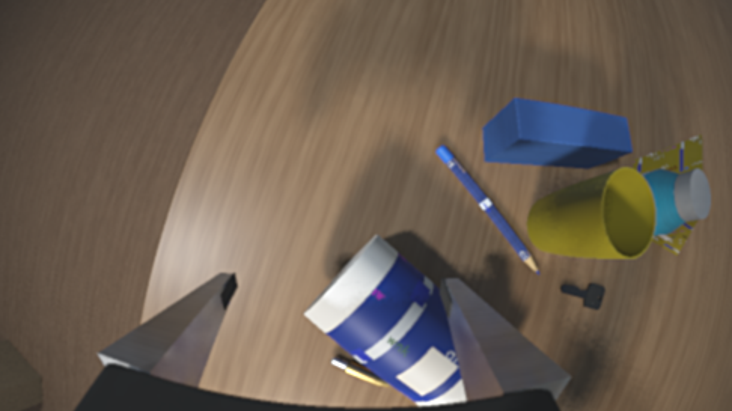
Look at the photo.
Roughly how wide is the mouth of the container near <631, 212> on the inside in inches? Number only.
1.8
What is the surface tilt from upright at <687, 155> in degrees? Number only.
0
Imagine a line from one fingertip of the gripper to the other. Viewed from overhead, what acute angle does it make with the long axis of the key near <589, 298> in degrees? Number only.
19
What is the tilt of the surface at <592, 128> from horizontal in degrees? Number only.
0
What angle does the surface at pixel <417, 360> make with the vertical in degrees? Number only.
81
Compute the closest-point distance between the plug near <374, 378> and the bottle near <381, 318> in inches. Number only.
0.5
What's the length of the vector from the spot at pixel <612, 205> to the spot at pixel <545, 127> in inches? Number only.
2.9
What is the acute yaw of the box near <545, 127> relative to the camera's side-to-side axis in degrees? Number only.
2
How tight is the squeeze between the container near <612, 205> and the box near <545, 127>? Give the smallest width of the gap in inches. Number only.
0.8
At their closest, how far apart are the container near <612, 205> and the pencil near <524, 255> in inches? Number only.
0.3
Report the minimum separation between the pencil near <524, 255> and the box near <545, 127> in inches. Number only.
0.7
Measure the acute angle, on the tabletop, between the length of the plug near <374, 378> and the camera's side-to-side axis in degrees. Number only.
27
